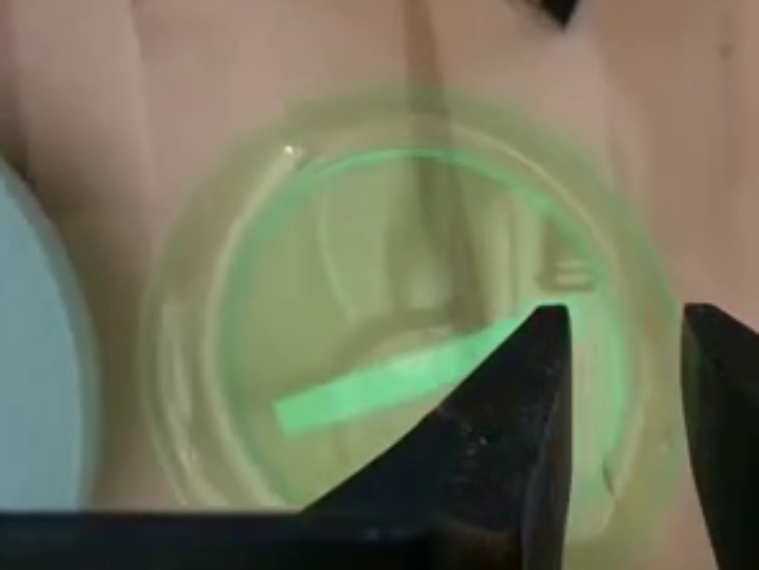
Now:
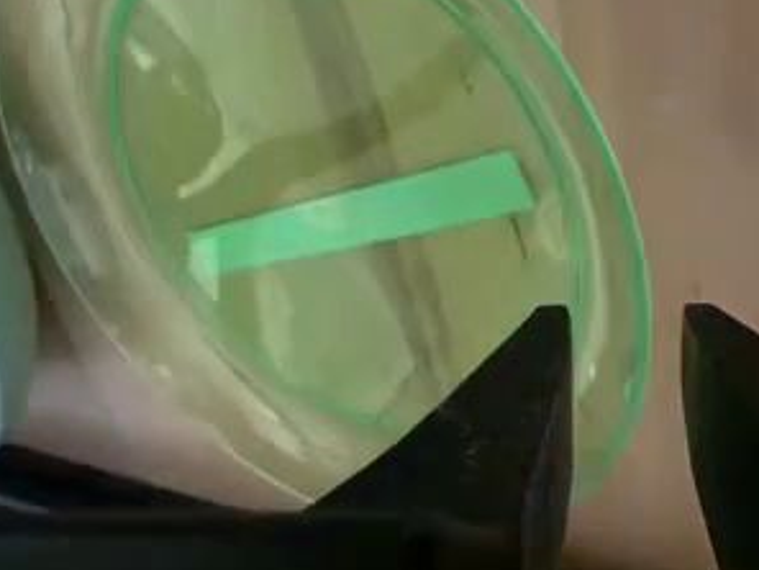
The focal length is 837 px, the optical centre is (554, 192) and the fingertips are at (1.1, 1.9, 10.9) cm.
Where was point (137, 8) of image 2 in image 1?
[280, 221]
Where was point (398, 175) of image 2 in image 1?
[486, 326]
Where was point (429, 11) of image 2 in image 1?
[526, 208]
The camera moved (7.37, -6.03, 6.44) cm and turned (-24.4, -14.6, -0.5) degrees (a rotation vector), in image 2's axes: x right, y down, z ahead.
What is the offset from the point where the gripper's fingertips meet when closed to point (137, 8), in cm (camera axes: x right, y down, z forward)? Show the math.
In image 1: (280, 221)
Lens distortion: small
Without the rotation = (280, 221) rotated by (24.4, 14.6, 0.5) degrees = (495, -149)
Shift in x = 495 − 137 = 358 px
Pixels from centre = 495 − 554 = -59 px
Depth = (focal length × move right − pixels from centre × move ahead) ÷ shift = (837 × 7.37 − (-59) × 6.44) ÷ 358 = (6168.69 − (-379.96)) ÷ 358 = 6548.65 ÷ 358 = 18.3 cm
Right of the camera = (x − centre x) × depth ÷ focal length = (137 − 554) × 18.3 ÷ 837 = -9.1 cm
Down from the camera = (y − centre y) × depth ÷ focal length = (8 − 192) × 18.3 ÷ 837 = -4.0 cm
From the fingertips = (right, down, depth) − fingertips = (-9.1, -4.0, 18.3) − (1.1, 1.9, 10.9) = (-10.2, -5.9, 7.4) cm
Would closing now pinch that exact spot? no
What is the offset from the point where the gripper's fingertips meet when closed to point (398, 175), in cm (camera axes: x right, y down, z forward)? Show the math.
In image 1: (486, 326)
Lens distortion: small
Without the rotation = (486, 326) rotated by (24.4, 14.6, 0.5) degrees = (706, -39)
Shift in x = 706 − 398 = 308 px
Pixels from centre = 706 − 554 = 152 px
Depth = (focal length × move right − pixels from centre × move ahead) ÷ shift = (837 × 7.37 − 152 × 6.44) ÷ 308 = (6168.69 − 978.88) ÷ 308 = 5189.81 ÷ 308 = 16.9 cm
Right of the camera = (x − centre x) × depth ÷ focal length = (398 − 554) × 16.9 ÷ 837 = -3.1 cm
Down from the camera = (y − centre y) × depth ÷ focal length = (175 − 192) × 16.9 ÷ 837 = -0.3 cm
From the fingertips = (right, down, depth) − fingertips = (-3.1, -0.3, 16.9) − (1.1, 1.9, 10.9) = (-4.2, -2.2, 6.0) cm
Would closing now pinch that exact spot? no
